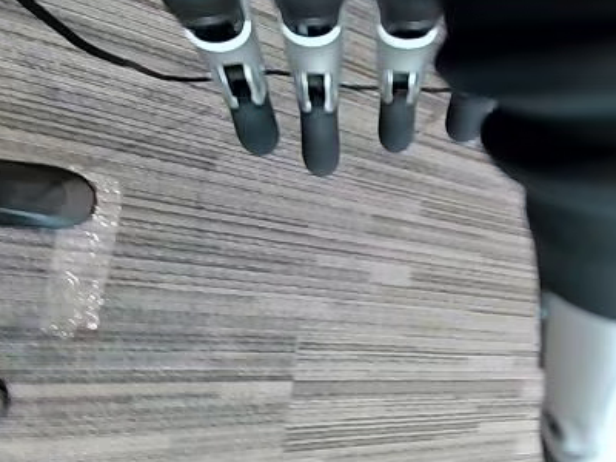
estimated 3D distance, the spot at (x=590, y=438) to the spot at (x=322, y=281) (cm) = 60
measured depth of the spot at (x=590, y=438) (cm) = 9
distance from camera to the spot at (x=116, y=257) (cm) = 59
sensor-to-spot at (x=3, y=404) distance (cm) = 55
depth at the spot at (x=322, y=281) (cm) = 69
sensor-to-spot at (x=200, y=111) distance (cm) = 62
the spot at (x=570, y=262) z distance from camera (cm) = 7
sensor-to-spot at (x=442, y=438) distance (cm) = 78
